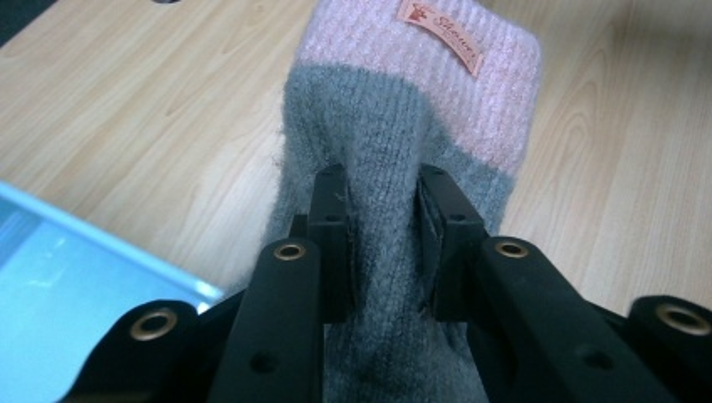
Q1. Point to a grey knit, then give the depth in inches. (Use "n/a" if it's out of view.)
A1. (403, 126), 4.0 inches

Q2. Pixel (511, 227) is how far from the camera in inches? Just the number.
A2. 10.1

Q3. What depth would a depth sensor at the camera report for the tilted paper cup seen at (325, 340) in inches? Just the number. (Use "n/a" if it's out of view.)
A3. n/a

